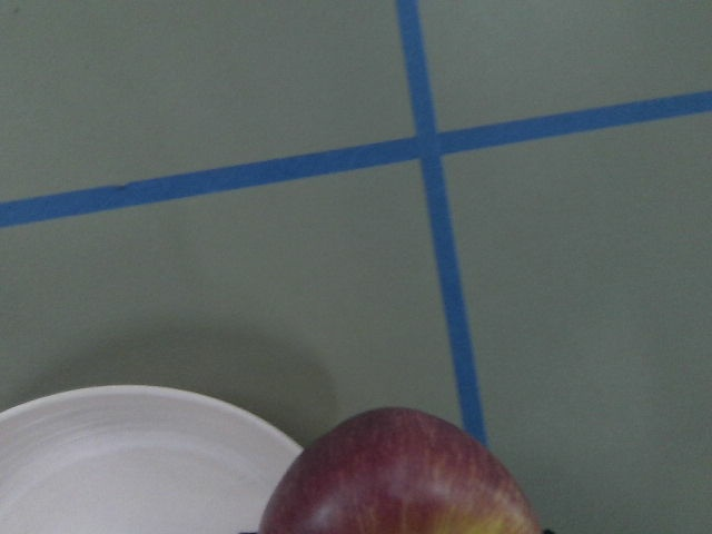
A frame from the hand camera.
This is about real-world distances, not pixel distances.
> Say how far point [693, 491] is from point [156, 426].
24.7 cm
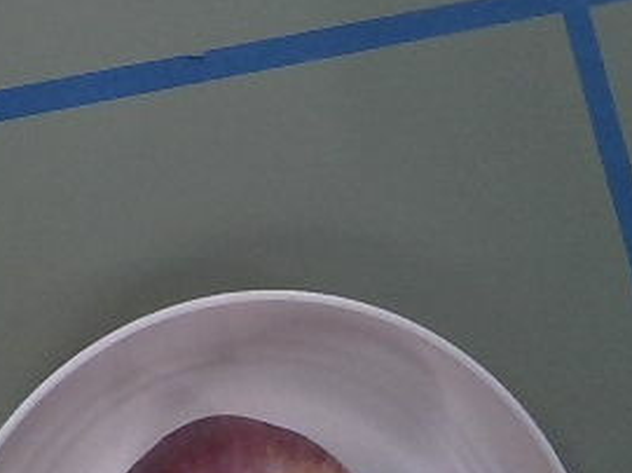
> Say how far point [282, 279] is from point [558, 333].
9.4 cm
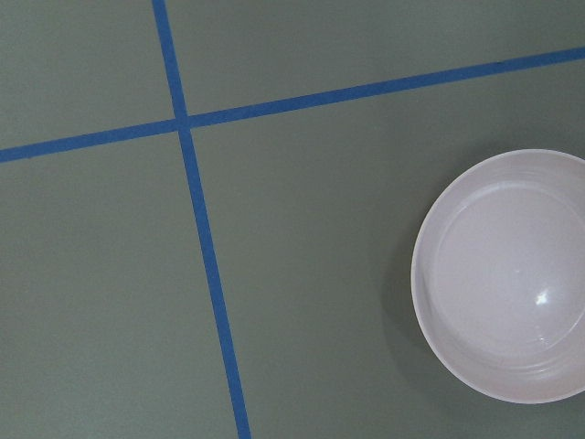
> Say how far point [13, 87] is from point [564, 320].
48.4 cm
